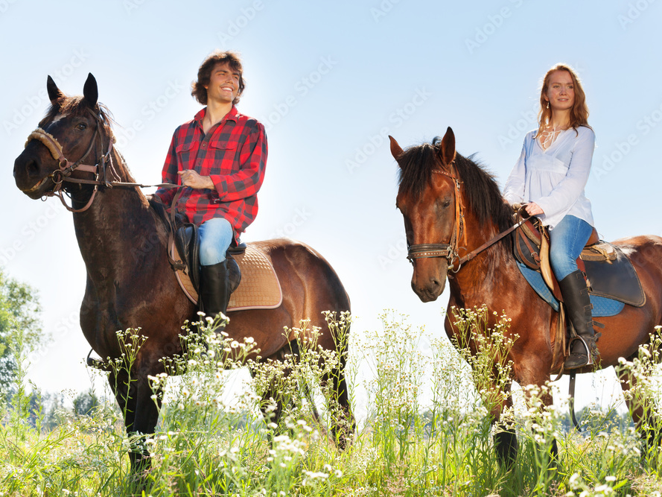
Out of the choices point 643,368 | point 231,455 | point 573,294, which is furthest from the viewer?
point 573,294

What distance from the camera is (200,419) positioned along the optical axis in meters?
3.47

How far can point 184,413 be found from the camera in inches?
134

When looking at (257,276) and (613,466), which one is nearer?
(613,466)

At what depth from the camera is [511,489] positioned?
3873mm

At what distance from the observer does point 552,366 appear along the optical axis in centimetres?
532

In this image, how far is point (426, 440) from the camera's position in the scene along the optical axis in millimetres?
4157

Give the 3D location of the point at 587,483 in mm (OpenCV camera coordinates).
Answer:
(1711, 1572, 3788)

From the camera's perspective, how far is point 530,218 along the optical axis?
5.64 m

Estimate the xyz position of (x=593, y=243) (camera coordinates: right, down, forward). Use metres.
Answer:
(2.84, -0.06, 6.15)

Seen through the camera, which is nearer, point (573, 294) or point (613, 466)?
point (613, 466)

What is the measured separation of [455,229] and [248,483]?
2648 mm

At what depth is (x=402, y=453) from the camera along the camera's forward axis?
12.4 feet

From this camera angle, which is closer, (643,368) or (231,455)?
(231,455)

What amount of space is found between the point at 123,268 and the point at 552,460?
3831 mm

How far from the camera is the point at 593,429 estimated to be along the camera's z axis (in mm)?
3552

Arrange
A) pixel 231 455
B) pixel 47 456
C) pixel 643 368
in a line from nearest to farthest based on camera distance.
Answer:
pixel 231 455 → pixel 643 368 → pixel 47 456

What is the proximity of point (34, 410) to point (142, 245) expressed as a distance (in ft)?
5.41

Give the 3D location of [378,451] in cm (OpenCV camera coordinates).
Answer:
(35, 149, 416)

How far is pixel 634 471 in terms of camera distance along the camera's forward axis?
3744mm

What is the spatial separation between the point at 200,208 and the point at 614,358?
4.84 metres

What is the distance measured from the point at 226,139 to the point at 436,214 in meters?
2.59

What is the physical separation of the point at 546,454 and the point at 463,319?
135cm
